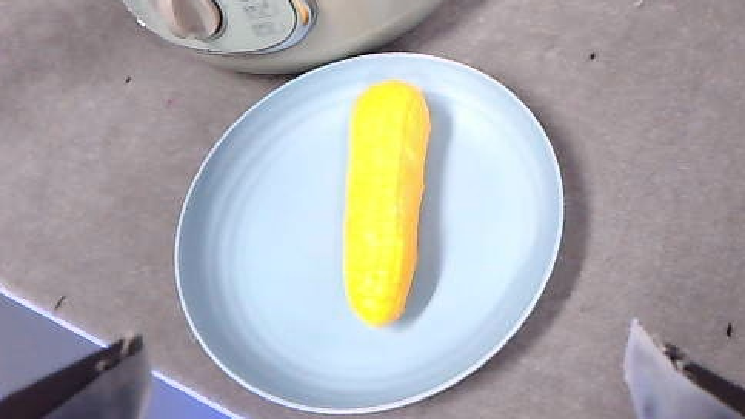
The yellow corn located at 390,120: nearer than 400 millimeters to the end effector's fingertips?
Yes
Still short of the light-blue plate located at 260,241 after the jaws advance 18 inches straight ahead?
No
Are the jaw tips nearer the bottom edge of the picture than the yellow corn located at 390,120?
Yes
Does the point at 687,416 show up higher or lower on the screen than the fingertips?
Lower
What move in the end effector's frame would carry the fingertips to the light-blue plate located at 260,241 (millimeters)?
73 millimeters left; 77 millimeters down; 237 millimeters forward
